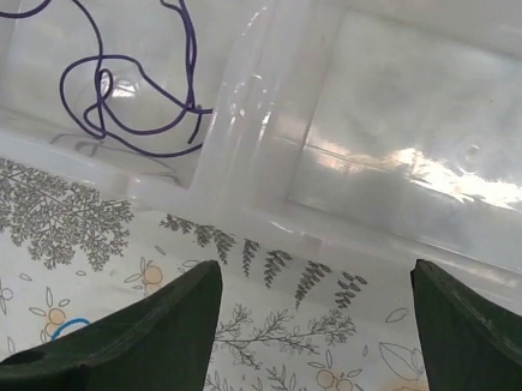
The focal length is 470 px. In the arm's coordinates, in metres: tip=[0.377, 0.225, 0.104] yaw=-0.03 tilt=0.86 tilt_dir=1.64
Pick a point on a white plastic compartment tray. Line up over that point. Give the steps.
White plastic compartment tray: pixel (471, 95)
Going straight down, the gripper lands at: (320, 267)
Gap right in the image ≈ 0.064 m
Gap up in the image ≈ 0.073 m
Image right, in the arm's axes = (cos(yaw), sin(yaw)) = (cos(-0.03), sin(-0.03)) = (1.000, -0.030)
Image up, in the arm's axes = (-sin(yaw), cos(yaw)) = (0.030, 1.000)
Move = gap right · image right + gap up · image up = 0.064 · (1.000, -0.030) + 0.073 · (0.030, 1.000) = (0.066, 0.071) m
Goal = tip + move = (0.377, 0.225) + (0.066, 0.071) = (0.443, 0.296) m
Distance to move = √(0.066² + 0.071²) = 0.097 m
Lined up to begin with (within 0.02 m)? 0.097 ≥ 0.02, so no
